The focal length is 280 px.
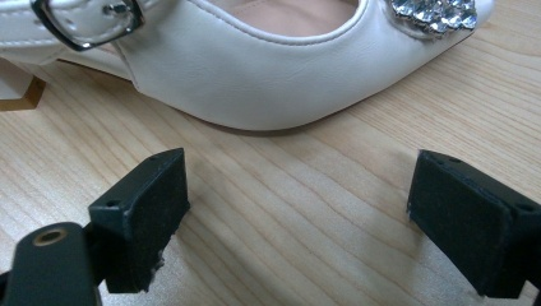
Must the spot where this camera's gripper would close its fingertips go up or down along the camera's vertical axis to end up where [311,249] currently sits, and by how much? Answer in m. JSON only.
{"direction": "down", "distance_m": 0.025}

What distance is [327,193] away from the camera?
104 millimetres

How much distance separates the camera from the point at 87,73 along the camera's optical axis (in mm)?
131

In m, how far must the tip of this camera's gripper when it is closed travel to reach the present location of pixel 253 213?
0.023

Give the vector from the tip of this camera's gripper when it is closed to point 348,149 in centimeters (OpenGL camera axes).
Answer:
(2.3, 1.0, 0.0)

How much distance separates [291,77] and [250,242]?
57 mm

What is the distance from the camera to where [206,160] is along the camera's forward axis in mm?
111

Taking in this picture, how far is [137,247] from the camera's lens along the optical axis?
2.44 inches

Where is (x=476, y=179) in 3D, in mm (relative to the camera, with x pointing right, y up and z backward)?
(52, -6, -69)

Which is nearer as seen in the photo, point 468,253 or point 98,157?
point 468,253

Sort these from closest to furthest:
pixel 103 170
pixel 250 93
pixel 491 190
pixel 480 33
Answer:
pixel 491 190 < pixel 250 93 < pixel 103 170 < pixel 480 33

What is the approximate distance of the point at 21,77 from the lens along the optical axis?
11.8 cm

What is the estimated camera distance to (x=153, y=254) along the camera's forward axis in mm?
69

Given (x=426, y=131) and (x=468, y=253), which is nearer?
(x=468, y=253)

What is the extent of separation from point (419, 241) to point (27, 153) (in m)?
0.155

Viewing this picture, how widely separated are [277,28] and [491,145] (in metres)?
0.105

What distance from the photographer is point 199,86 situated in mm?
82

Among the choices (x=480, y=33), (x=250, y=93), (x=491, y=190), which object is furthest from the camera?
(x=480, y=33)

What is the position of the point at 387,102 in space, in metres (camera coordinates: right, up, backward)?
(0.053, 0.023, -0.123)

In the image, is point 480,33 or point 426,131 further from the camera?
point 480,33

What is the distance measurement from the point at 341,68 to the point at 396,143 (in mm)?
45

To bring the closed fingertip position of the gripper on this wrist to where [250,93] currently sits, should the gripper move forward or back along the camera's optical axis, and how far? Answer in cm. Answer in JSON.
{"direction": "back", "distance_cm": 2.7}

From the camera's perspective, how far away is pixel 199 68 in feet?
0.252

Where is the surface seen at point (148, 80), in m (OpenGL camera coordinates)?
(-0.035, 0.021, -0.080)

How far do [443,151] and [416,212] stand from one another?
0.130 ft

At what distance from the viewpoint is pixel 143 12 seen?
62 millimetres
